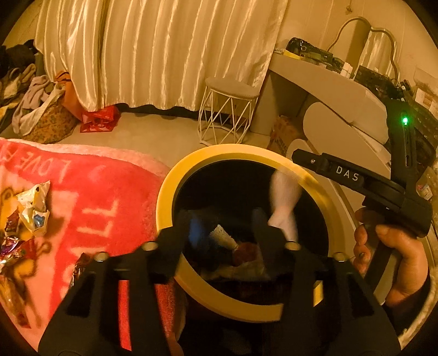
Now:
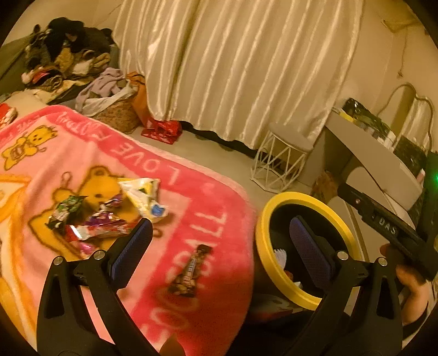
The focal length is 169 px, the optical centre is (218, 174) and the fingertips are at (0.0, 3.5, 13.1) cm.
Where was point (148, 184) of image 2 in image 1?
[34, 192]
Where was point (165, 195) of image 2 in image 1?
[56, 197]
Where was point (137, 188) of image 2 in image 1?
[29, 200]
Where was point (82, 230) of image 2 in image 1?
out of view
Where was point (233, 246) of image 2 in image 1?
[127, 245]
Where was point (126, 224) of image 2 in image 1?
[21, 246]
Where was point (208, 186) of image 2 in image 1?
[98, 170]
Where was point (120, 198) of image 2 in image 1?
[12, 219]
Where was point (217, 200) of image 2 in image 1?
[107, 185]
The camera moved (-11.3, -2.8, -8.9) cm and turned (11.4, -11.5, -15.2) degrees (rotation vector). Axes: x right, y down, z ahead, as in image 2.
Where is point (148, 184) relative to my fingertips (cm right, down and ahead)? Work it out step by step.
Same point in image 1: (34, 192)
Lens distortion: too large to triangulate
Depth by eye ≈ 26.1 cm
Right of the camera ≈ -11.6 cm
Down from the camera ≈ 1.7 cm
From the fingertips = (right, down, depth) − fingertips = (-11.6, 1.7, 26.1) − (0.0, 3.5, 13.1) = (-11.6, -1.8, 13.0) cm
If I closed now, would that point be between the fingertips? no
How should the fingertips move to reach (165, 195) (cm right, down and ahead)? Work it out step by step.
Same point in image 1: (56, 197)
Lens distortion: too large to triangulate
Depth by eye ≈ 28.6 cm
Right of the camera ≈ -9.4 cm
Down from the camera ≈ 3.7 cm
From the fingertips = (right, down, depth) − fingertips = (-9.4, 3.7, 28.6) − (0.0, 3.5, 13.1) = (-9.4, 0.2, 15.5) cm
If I closed now, would that point be between the fingertips? no
